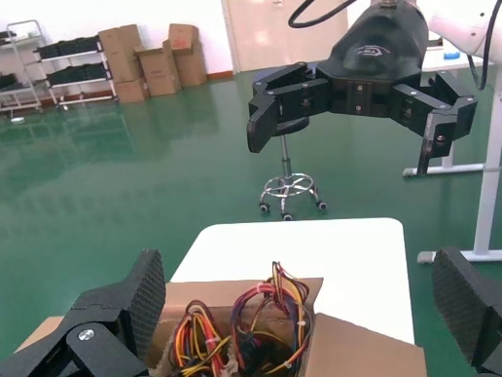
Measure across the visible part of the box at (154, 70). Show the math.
Physical size ≈ 43.2 cm
Edge pixels: (144, 74), (174, 64)
Apparent size = √((174 − 144)² + (74 − 64)²) = 32 px
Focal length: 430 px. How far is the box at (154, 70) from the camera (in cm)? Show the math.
Depth = focal length × physical size ÷ apparent size = 430 × 43.2 ÷ 32 = 580.5 cm
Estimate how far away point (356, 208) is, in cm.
246.0
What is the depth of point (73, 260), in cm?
258.8
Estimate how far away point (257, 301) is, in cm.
52.0
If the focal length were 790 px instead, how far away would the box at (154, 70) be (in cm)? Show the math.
Depth = focal length × physical size ÷ apparent size = 790 × 43.2 ÷ 32 = 1066.5 cm
